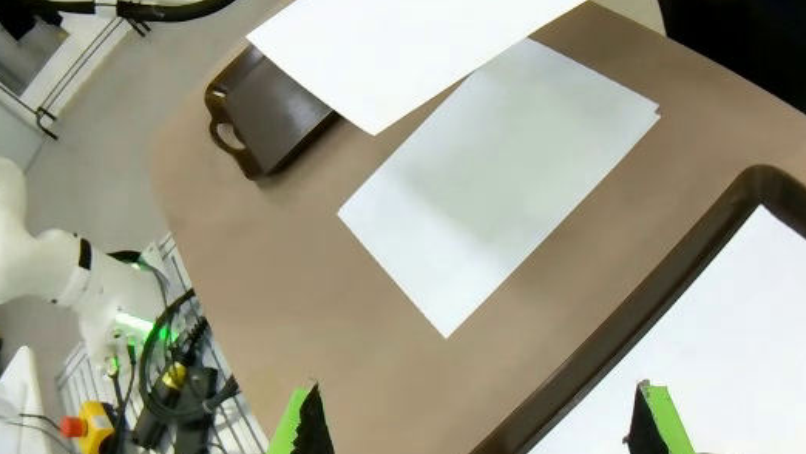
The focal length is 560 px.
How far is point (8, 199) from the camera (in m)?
0.60
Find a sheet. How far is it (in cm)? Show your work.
Location: (527, 136)
Edge pixels: (391, 275), (590, 71)
Apparent size = sqrt((590 - 391)**2 + (275 - 71)**2) = 285 px
True size ~ 29.9 cm
Depth = focal length * true size / apparent size = 560 * 29.9 / 285 = 58.8 cm
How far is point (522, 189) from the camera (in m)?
0.54
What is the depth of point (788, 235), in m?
0.41
